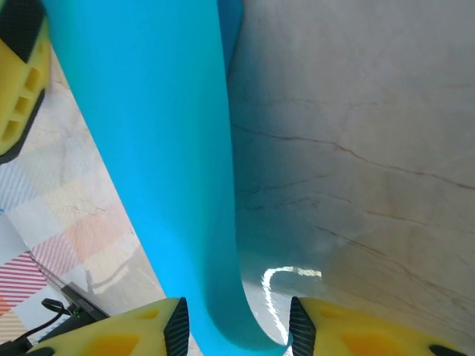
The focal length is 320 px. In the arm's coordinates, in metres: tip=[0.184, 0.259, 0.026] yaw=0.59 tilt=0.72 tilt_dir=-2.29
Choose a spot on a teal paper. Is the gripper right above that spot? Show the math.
Teal paper: pixel (149, 67)
Spot straight below the gripper: (275, 273)
Offset right in the picture ≈ -0.031 m
Offset up in the picture ≈ 0.063 m
Picture right, in the arm's axes = (cos(yaw), sin(yaw)) = (cos(0.59), sin(0.59)) = (0.831, 0.556)
Picture up, in the arm's axes = (-sin(yaw), cos(yaw)) = (-0.556, 0.831)
Move = offset right · picture right + offset up · picture up = -0.031 · (0.831, 0.556) + 0.063 · (-0.556, 0.831) = (-0.061, 0.035) m
Target = tip + move = (0.184, 0.259) + (-0.061, 0.035) = (0.123, 0.294) m
Distance to move = √((-0.061)² + 0.035²) = 0.070 m
Lined up (within 0.02 m)? 0.070 ≥ 0.02, so no
